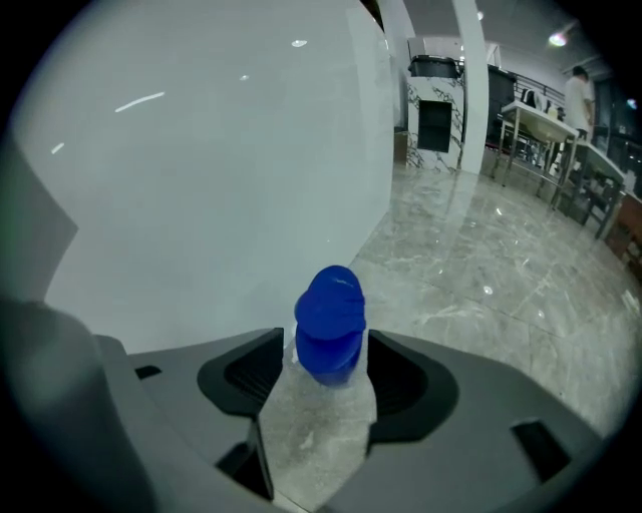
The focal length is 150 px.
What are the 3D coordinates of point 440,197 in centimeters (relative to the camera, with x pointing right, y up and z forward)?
(53.5, 26.1, 56.0)

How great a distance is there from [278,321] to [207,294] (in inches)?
4.30

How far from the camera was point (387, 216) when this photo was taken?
467 mm

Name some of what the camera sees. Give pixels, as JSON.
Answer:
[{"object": "bottle", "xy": [328, 322]}]

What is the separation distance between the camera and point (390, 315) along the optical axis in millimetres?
231

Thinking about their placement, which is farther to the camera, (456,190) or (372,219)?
(456,190)

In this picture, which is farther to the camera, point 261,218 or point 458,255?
point 458,255

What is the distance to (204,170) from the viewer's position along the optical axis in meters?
0.080

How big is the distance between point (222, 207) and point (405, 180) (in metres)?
0.984

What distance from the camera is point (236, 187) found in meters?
0.104

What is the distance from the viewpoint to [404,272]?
292 millimetres

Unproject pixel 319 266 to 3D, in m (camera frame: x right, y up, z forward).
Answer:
(-0.005, -0.017, 0.238)

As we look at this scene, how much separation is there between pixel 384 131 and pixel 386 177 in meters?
0.129

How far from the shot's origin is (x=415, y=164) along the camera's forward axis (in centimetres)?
110.7

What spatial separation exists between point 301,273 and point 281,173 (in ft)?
0.416

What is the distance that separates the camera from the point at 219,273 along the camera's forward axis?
113 mm

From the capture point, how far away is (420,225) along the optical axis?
1.340 ft

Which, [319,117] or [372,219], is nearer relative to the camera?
[319,117]
